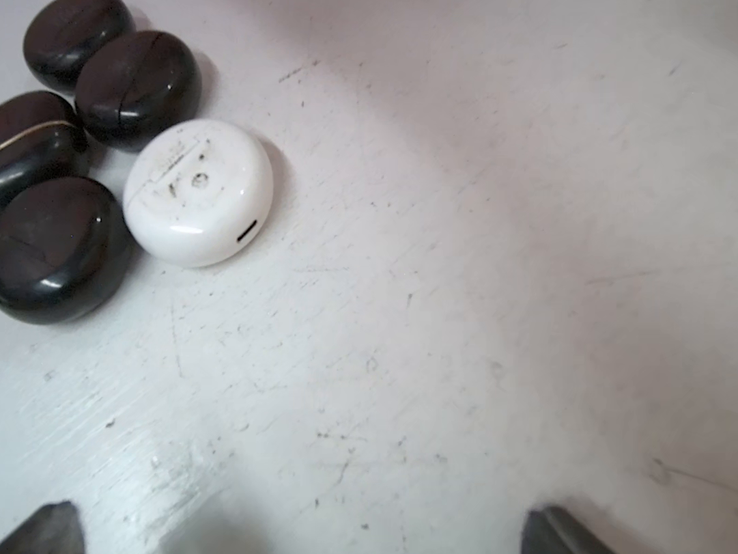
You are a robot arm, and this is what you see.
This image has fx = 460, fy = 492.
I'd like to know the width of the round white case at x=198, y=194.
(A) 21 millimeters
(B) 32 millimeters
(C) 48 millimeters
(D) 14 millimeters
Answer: (C) 48 millimeters
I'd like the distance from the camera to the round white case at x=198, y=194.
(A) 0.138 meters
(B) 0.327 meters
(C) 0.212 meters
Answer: (A) 0.138 meters
